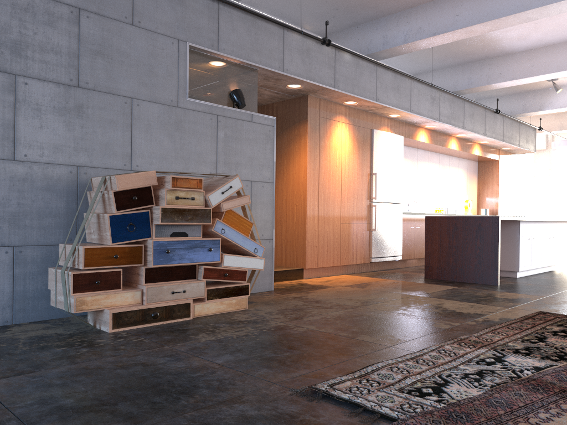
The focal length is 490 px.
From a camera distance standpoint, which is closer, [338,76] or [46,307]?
[46,307]

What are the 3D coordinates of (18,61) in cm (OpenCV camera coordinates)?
(-232, -131, 399)

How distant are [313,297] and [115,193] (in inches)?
99.2

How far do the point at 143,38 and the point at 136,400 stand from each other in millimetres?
3672

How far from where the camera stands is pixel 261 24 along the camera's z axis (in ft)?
19.3

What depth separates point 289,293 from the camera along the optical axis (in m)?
5.83

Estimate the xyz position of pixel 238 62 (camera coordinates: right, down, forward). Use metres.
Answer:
(-0.77, -1.88, 5.73)

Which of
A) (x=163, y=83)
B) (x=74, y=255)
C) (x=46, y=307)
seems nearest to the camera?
(x=74, y=255)

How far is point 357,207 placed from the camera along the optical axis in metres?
8.10

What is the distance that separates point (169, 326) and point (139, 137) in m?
1.91

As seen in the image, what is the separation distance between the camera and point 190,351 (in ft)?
10.6

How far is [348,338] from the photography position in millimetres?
3646

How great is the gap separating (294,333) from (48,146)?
2.60m

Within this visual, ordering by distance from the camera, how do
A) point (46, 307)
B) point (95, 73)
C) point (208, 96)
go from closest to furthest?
point (46, 307) → point (95, 73) → point (208, 96)

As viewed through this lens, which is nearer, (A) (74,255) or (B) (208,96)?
(A) (74,255)

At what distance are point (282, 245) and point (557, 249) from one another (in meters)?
5.25

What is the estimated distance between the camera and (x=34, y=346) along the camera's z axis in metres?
3.32

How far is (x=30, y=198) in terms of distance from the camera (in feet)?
13.3

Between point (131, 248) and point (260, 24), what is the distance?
3311mm

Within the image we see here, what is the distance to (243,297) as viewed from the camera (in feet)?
15.6

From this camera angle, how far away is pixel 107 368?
2843 millimetres

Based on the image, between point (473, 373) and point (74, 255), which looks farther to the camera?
point (74, 255)

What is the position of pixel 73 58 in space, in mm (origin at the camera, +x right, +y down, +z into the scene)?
(-2026, -1441, 4298)
